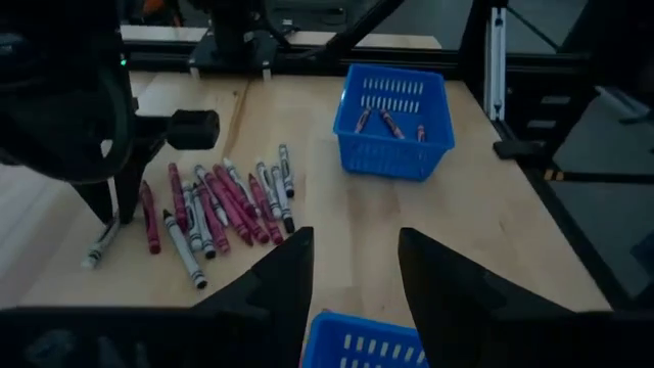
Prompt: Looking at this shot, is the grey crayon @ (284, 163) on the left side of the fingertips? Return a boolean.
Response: true

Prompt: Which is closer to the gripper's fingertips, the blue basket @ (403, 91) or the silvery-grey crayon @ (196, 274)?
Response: silvery-grey crayon

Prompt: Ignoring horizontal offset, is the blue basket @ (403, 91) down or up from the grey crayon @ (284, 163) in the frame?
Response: up

